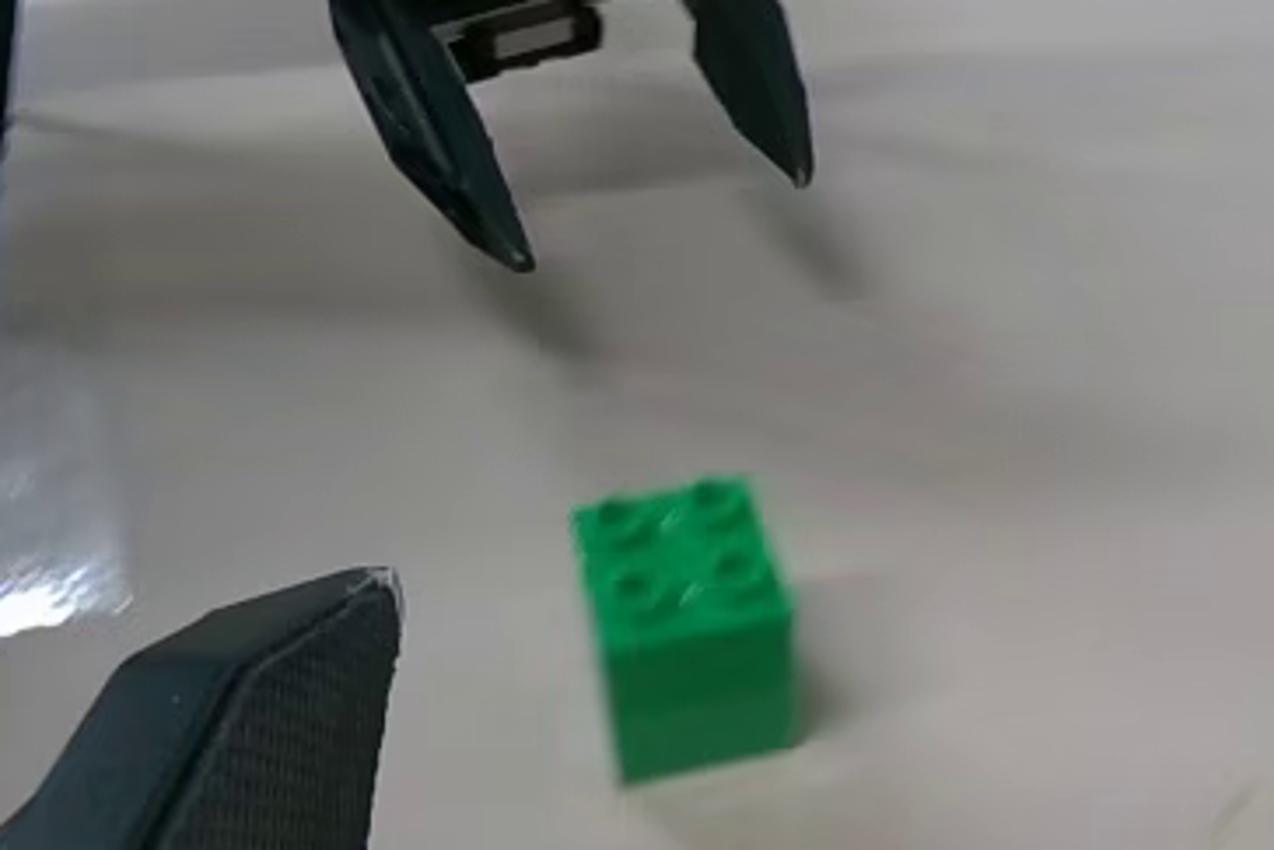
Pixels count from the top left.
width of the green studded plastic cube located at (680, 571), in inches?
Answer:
1.2 inches
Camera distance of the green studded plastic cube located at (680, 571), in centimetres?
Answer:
21.2 centimetres
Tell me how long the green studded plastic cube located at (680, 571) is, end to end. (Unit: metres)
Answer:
0.044 metres
